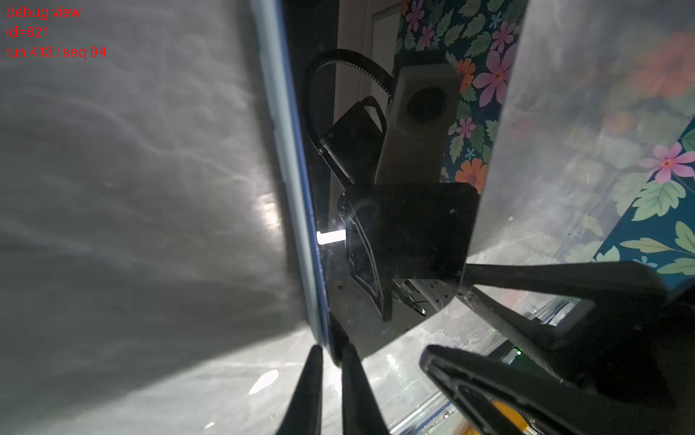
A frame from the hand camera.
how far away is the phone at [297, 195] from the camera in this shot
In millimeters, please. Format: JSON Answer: {"estimate_mm": 69}
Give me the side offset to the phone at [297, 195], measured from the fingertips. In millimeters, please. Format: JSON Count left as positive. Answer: {"left_mm": 9}
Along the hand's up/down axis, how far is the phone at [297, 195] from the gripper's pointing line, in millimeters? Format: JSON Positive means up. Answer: {"up_mm": 63}
